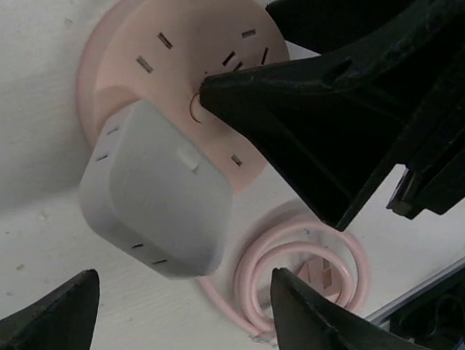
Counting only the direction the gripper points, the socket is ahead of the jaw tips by 7.8 cm.
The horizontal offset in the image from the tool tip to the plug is 1.1 cm left.
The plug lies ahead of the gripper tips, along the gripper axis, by 2.0 cm.
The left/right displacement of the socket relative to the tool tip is 0.6 cm left.
